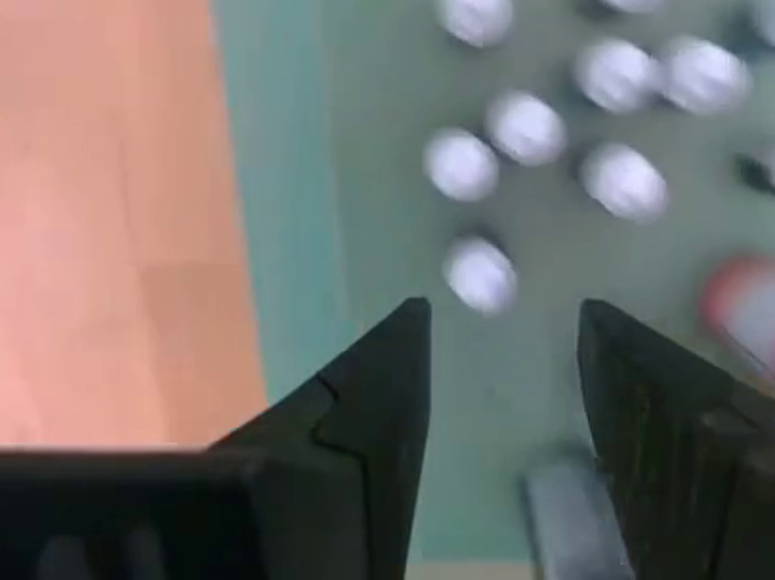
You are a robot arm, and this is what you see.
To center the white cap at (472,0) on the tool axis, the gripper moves 0.5 cm left and 5.7 cm up.
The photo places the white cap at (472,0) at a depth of 15.6 cm.
